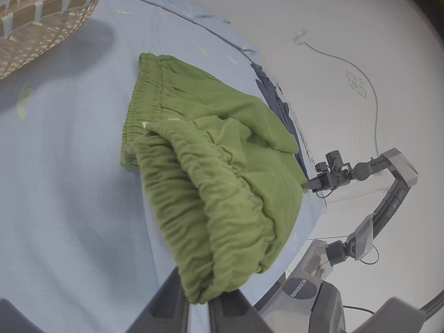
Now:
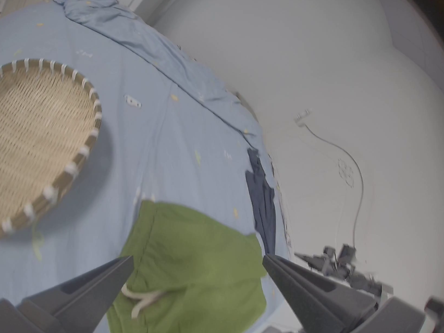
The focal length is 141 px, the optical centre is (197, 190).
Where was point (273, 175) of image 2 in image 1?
[282, 94]
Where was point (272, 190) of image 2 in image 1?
[285, 104]
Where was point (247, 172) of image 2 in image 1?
[257, 80]
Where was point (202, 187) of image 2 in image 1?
[216, 73]
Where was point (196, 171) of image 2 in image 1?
[206, 60]
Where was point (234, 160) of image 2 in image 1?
[241, 67]
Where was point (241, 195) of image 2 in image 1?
[258, 96]
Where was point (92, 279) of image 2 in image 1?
on the gripper
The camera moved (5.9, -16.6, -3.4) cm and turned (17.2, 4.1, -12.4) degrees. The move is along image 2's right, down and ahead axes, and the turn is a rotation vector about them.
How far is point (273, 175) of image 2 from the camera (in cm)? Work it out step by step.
Match in image 1: (282, 94)
Lens distortion: too large to triangulate
Depth ≈ 108.0 cm
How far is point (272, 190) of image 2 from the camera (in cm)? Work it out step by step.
Match in image 1: (285, 104)
Lens distortion: too large to triangulate
Depth ≈ 84.4 cm
